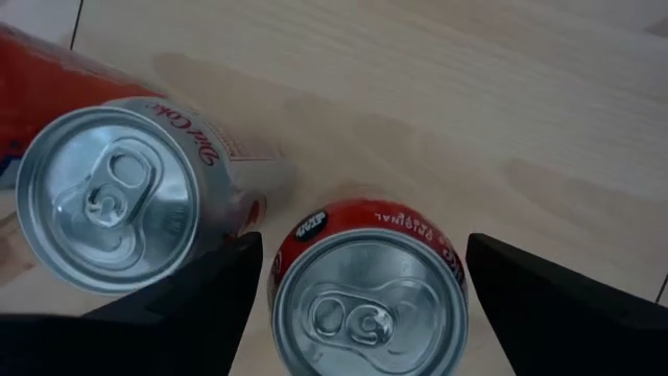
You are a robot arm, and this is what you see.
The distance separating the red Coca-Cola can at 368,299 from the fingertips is 2.0 cm.
